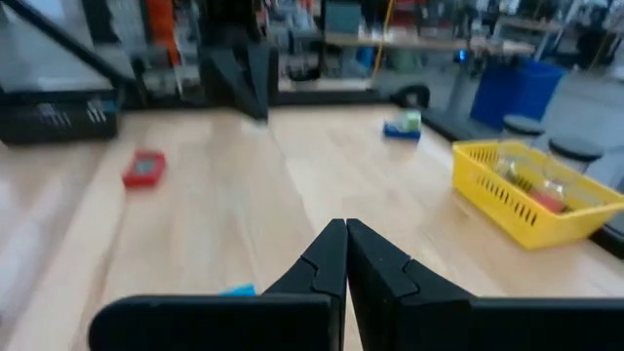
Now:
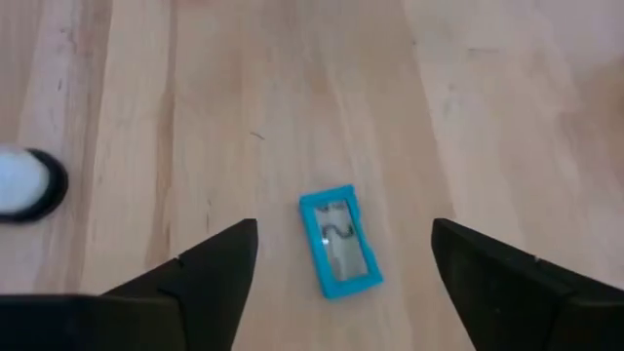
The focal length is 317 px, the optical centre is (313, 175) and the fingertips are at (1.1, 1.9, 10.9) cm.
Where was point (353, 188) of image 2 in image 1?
[253, 284]
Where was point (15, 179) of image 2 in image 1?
out of view
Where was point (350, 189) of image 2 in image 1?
[251, 286]
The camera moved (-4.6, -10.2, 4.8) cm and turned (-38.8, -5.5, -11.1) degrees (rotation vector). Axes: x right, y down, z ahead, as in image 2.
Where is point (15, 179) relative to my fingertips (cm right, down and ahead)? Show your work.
In image 1: out of view, so can't triangulate
Estimated depth ≈ 17.0 cm
Right of the camera ≈ -16.2 cm
Down from the camera ≈ 0.2 cm
From the fingertips = (right, down, depth) - fingertips = (-16.2, 0.2, 17.0) - (1.1, 1.9, 10.9) = (-17.3, -1.7, 6.1) cm
If I closed now, would that point be between the fingertips? no
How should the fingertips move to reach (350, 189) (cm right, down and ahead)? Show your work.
In image 1: (251, 286)
Lens distortion: small
Corrected for the turn = (251, 286) rotated by (38.8, 5.5, 11.1) degrees = (284, 53)
Shift in y = 53 - 189 = -136 px
Pixels from centre = 53 - 175 = -122 px
Depth = (focal length · move down - pixels from centre · move ahead) / shift = (317 · (-10.2) - (-122) · 4.8) / (-136) = (-3233.4 - (-585.6)) / (-136) = -2647.8 / (-136) = 19.5 cm
Right of the camera = (x - centre x) · depth / focal length = (350 - 313) · 19.5 / 317 = 2.3 cm
Down from the camera = (y - centre y) · depth / focal length = (189 - 175) · 19.5 / 317 = 0.9 cm
From the fingertips = (right, down, depth) - fingertips = (2.3, 0.9, 19.5) - (1.1, 1.9, 10.9) = (1.2, -1.0, 8.6) cm
If I closed now, would that point be between the fingertips? no
